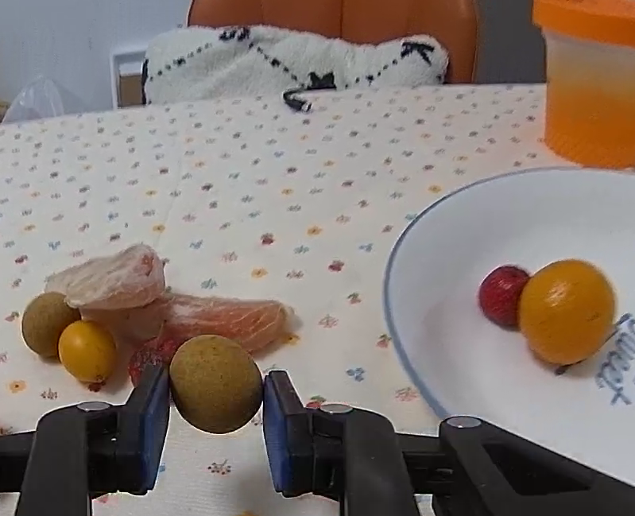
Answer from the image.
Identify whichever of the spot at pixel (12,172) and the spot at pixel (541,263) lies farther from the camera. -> The spot at pixel (12,172)
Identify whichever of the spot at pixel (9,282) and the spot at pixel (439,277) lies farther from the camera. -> The spot at pixel (9,282)
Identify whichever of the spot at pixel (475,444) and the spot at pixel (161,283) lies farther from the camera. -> The spot at pixel (161,283)
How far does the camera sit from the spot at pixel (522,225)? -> 270 millimeters
